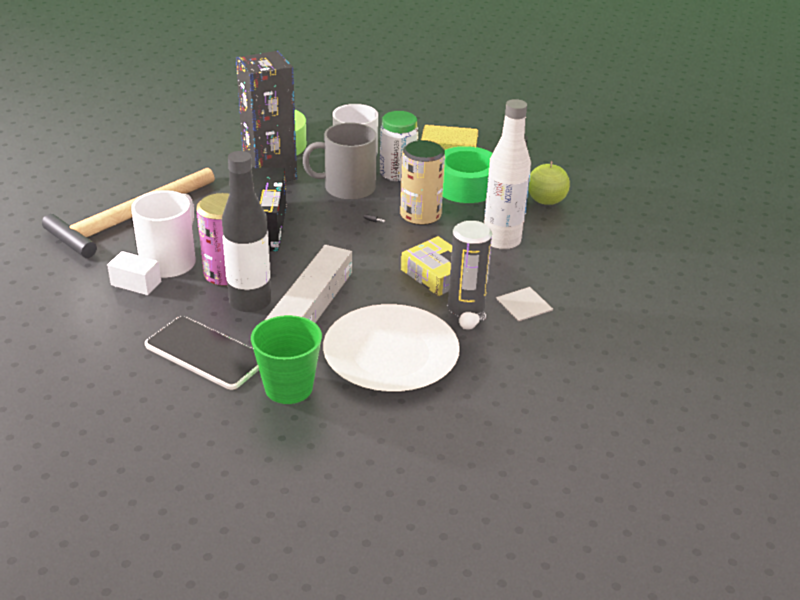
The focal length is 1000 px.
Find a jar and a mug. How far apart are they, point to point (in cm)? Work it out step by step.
Jar: at (394, 141), depth ≈ 165.5 cm
Mug: at (347, 162), depth ≈ 161.5 cm
Difference across the image ≈ 8.6 cm
Depth difference = 165.5 − 161.5 = 4.0 cm
Total distance = √(difference across the image² + depth difference²) = √(8.6² + 4.0²) = 9.5 cm
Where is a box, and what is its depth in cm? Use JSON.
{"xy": [429, 264], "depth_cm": 145.5}
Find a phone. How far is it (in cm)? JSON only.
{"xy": [205, 352], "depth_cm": 131.9}
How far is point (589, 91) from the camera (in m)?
2.019
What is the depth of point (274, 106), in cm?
160.5
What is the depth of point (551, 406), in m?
1.267
